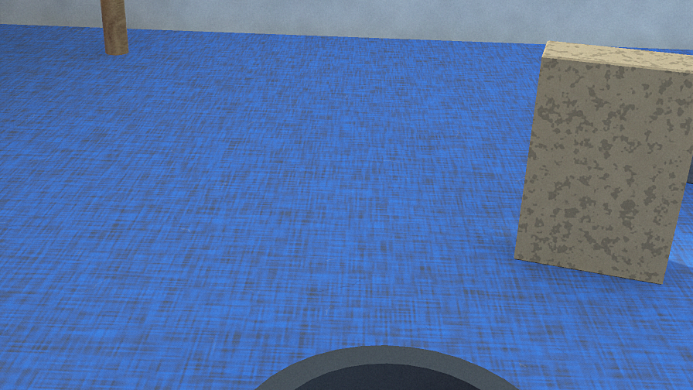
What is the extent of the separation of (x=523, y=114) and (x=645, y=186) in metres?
0.22

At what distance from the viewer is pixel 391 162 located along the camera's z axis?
1.529 ft

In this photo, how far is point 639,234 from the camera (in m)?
0.34

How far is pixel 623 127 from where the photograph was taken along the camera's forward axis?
32.7 centimetres

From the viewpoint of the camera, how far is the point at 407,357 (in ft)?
0.85

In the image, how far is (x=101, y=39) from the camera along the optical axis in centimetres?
69.6

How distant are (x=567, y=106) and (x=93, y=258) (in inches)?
8.51

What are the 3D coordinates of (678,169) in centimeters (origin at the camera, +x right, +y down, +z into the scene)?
(13.7, -1.0, 32.7)

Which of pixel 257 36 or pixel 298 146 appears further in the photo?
pixel 257 36

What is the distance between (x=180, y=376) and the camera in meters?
0.28

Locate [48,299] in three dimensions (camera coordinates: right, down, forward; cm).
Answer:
(-12.2, 4.3, 32.5)

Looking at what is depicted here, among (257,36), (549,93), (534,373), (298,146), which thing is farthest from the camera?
(257,36)

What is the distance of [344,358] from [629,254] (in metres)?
0.16

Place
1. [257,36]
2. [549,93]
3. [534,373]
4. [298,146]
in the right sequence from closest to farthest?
[534,373] < [549,93] < [298,146] < [257,36]

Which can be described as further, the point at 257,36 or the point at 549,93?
the point at 257,36

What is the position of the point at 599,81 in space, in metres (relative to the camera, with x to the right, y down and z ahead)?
(0.103, -0.046, 0.323)

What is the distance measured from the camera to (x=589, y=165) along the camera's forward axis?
338 mm

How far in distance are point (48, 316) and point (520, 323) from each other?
0.616 ft

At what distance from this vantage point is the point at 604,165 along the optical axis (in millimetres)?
336

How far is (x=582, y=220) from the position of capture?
0.35 metres

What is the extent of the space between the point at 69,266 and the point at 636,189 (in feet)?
0.81

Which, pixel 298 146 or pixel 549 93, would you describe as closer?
pixel 549 93

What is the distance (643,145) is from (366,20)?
1.486 ft
